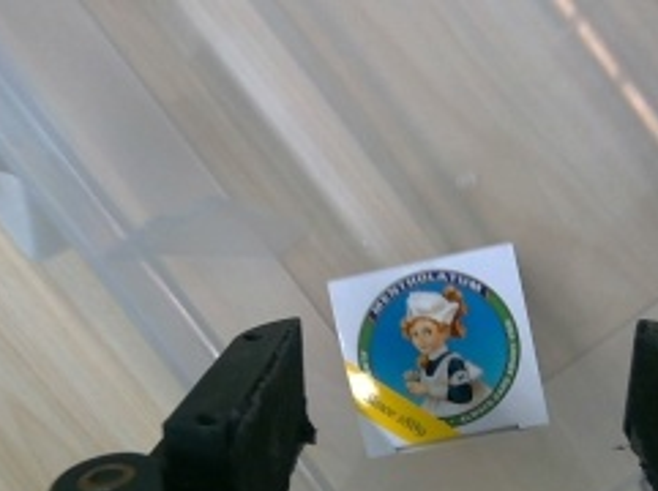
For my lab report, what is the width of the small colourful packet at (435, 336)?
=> ~44 millimeters
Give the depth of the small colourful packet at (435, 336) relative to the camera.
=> ~140 millimeters
